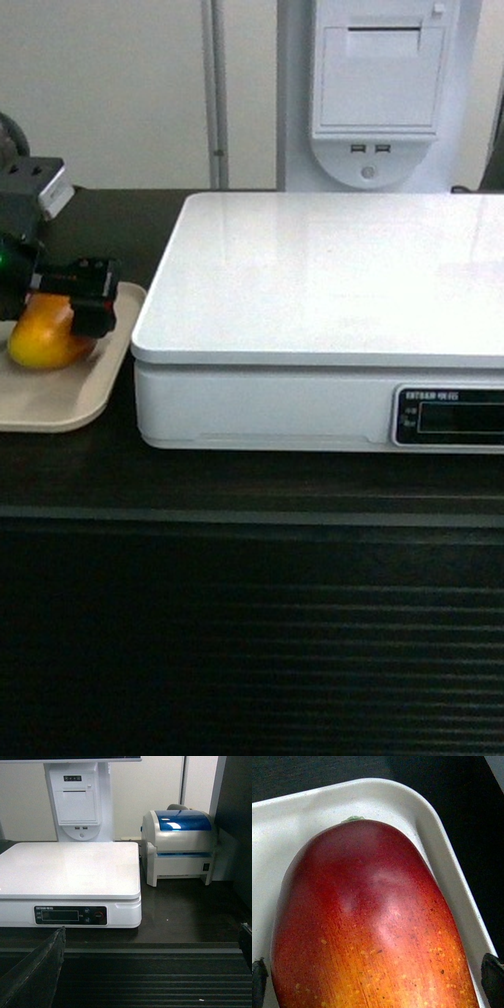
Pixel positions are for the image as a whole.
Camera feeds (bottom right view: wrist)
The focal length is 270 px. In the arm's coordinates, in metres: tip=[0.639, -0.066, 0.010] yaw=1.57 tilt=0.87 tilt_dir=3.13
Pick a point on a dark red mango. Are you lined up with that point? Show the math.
Dark red mango: pixel (375, 957)
Where the gripper would land if lowered vertically: (371, 961)
Offset right in the image: about -0.002 m
Offset up in the image: about -0.002 m
Image right, in the arm's axes = (cos(yaw), sin(yaw)) = (cos(1.57), sin(1.57)) = (0.001, 1.000)
Image up, in the arm's axes = (-sin(yaw), cos(yaw)) = (-1.000, 0.001)
Move = offset right * image right + offset up * image up = -0.002 * (0.001, 1.000) + (-0.002) * (-1.000, 0.001) = (0.002, -0.002) m
New position = tip + move = (0.639, -0.066) + (0.002, -0.002) = (0.641, -0.068) m
Distance to move = sqrt(0.002^2 + (-0.002)^2) = 0.003 m
Lined up (within 0.02 m)? 0.003 < 0.02, so yes
